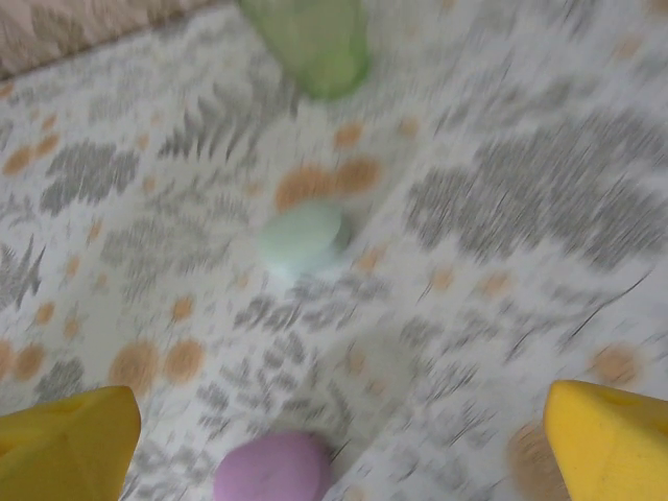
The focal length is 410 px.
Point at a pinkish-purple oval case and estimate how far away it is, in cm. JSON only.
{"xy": [279, 467], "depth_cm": 19.8}
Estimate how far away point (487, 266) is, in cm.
23.2
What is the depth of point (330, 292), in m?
0.257
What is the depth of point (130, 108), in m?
0.418
